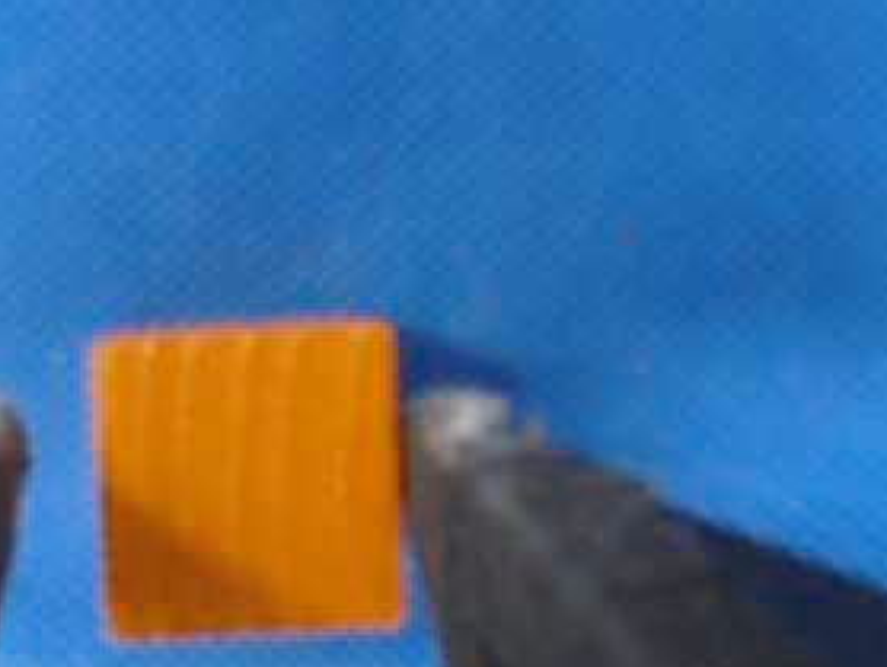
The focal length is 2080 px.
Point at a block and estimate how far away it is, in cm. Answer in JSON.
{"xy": [250, 442], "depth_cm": 16.6}
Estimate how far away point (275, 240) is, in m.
0.190
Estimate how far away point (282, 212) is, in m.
0.189
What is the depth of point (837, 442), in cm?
19.1
